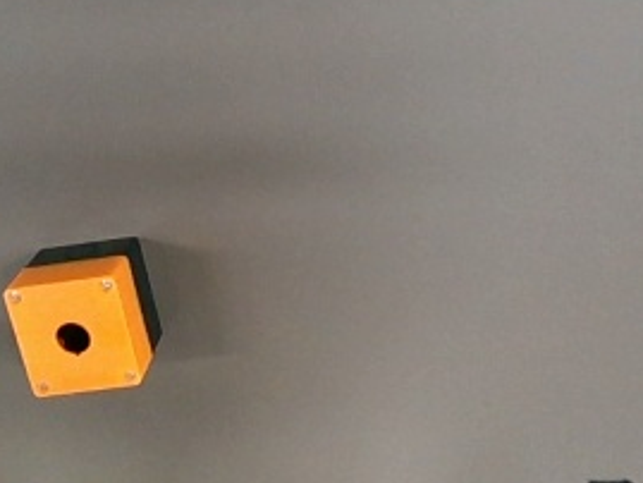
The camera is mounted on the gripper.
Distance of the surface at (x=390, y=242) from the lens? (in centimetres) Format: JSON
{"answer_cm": 62}
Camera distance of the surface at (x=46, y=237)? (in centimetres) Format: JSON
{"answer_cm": 64}
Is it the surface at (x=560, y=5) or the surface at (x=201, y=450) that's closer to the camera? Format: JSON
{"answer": "surface at (x=560, y=5)"}
